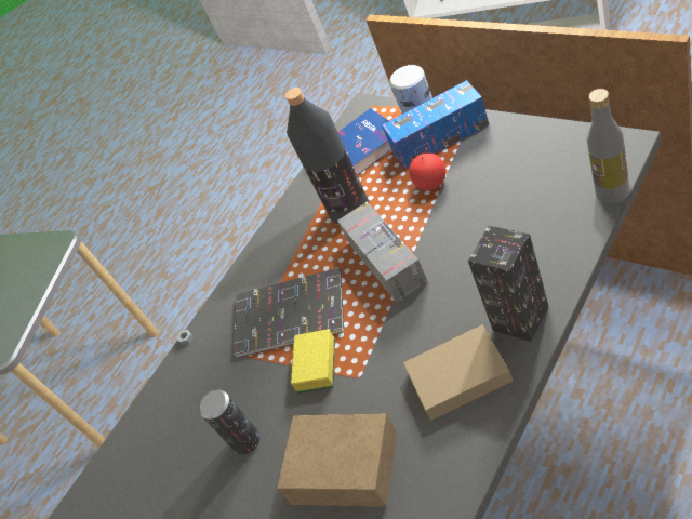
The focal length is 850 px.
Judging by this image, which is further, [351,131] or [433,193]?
[351,131]

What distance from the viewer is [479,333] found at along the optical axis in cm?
139.6

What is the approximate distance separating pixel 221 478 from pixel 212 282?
1257 millimetres

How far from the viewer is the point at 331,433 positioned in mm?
1336

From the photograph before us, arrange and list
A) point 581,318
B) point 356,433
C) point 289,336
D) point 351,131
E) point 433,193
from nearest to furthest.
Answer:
point 356,433 → point 289,336 → point 433,193 → point 351,131 → point 581,318

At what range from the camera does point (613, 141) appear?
1413 millimetres

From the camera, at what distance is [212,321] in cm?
166.2

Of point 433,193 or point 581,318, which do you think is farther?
point 581,318

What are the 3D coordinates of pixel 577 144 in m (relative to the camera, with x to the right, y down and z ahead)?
(0.449, -0.223, 1.638)

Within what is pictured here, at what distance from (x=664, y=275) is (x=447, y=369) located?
0.980 m

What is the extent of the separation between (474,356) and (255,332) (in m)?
0.436

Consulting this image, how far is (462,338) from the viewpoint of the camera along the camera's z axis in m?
1.400

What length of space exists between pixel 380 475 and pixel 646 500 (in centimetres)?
79.0

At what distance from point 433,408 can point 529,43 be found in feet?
2.760

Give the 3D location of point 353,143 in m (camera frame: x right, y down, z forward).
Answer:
(0.015, -0.250, 1.817)

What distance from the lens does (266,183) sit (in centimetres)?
284.7

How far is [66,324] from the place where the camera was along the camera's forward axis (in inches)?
107.49

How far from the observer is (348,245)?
5.474 ft

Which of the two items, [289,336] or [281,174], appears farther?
[281,174]

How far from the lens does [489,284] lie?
1318 millimetres

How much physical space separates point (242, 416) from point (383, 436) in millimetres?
246

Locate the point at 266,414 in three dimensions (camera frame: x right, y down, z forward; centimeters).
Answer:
(-13.9, 27.1, 147.8)

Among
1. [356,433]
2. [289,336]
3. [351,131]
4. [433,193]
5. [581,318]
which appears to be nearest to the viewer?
[356,433]
